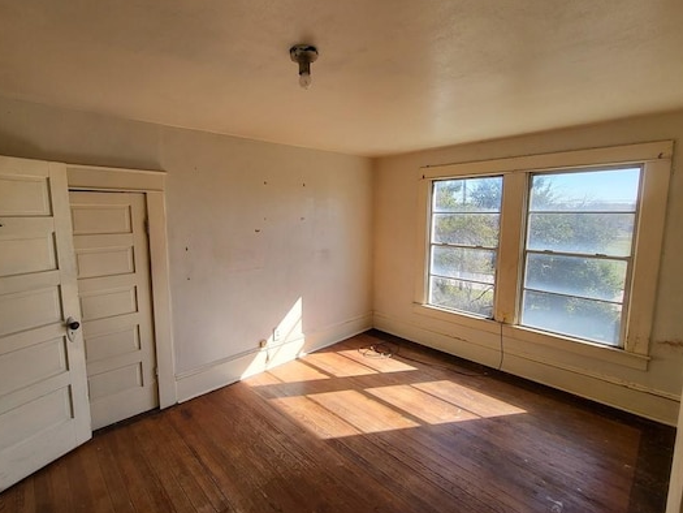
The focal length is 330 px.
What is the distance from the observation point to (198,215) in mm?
2872

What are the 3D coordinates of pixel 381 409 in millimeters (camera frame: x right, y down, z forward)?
(330, 1324, 2932)

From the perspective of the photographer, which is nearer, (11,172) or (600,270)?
(11,172)

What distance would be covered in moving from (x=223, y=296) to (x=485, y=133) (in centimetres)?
298

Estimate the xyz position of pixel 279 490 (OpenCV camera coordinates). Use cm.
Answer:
(-40, 144, 204)

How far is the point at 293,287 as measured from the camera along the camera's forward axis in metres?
3.79

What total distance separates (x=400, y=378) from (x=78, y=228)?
3.15 m

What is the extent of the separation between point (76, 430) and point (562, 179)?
4516mm

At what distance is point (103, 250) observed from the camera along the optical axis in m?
2.36

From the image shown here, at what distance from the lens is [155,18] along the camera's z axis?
1.18 m

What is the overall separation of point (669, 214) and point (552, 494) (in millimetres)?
2226

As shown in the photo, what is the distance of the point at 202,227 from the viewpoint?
291 centimetres

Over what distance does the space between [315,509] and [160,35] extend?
2.54 metres

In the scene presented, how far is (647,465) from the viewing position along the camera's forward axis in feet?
7.94

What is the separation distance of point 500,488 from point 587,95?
8.35ft

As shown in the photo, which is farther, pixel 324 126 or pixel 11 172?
pixel 324 126

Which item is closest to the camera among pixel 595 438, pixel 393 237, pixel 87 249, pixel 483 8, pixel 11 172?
pixel 483 8

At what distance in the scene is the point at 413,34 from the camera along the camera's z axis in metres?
1.38

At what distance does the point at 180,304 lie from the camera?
2824 mm

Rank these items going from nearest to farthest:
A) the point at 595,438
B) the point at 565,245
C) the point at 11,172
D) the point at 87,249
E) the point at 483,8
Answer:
the point at 483,8, the point at 11,172, the point at 87,249, the point at 595,438, the point at 565,245

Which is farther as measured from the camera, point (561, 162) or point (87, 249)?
point (561, 162)

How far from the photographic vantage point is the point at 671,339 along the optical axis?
2.81 m

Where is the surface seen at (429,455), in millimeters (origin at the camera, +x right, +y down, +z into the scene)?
(606, 1396, 2416)
